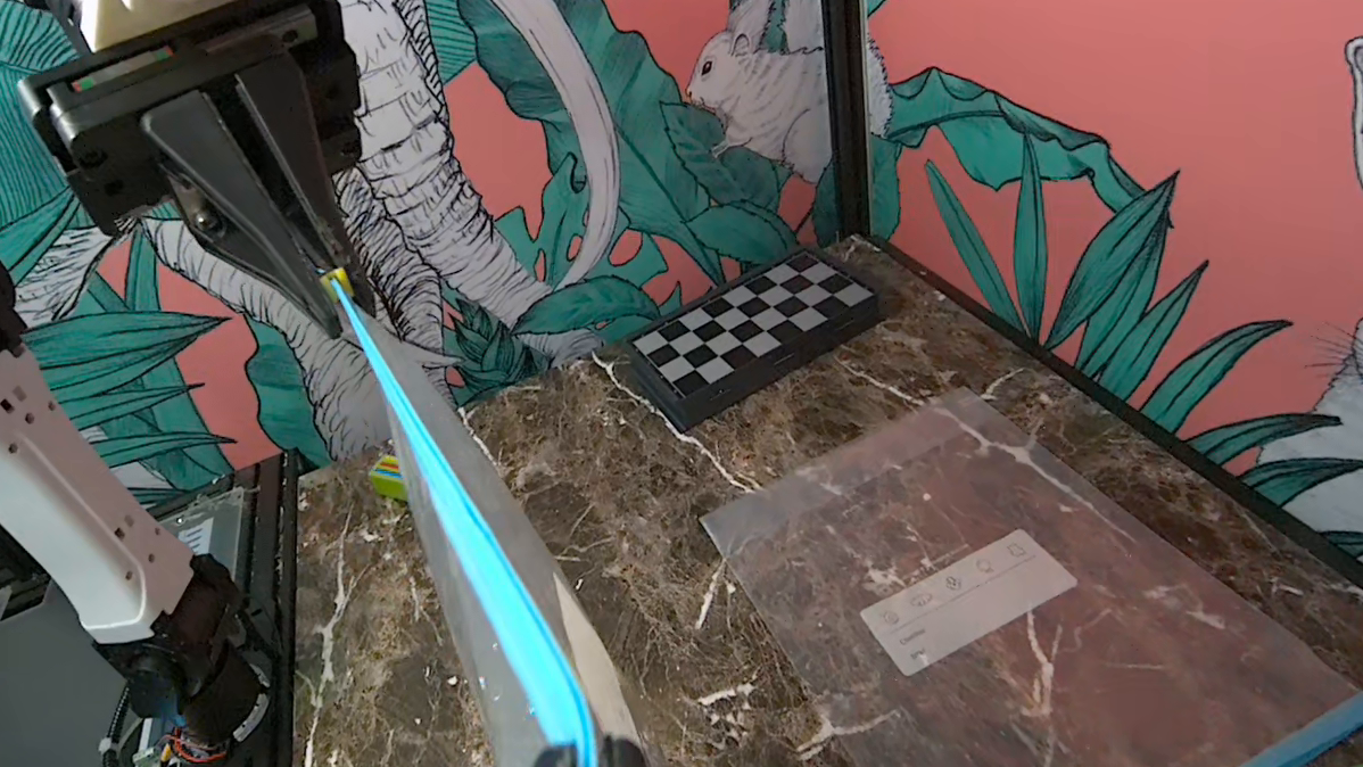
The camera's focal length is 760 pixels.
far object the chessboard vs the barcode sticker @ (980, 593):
chessboard
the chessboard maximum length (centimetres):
24.8
